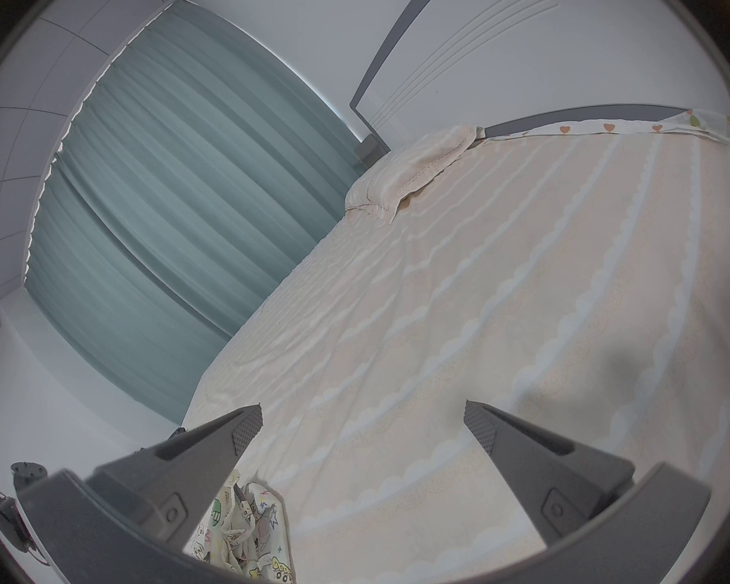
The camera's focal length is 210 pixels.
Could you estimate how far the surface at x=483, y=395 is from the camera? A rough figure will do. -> About 15 cm
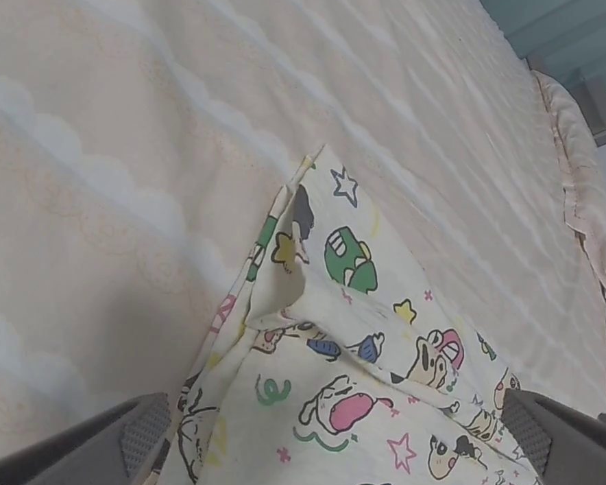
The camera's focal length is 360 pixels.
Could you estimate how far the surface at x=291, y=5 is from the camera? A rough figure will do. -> About 26 cm
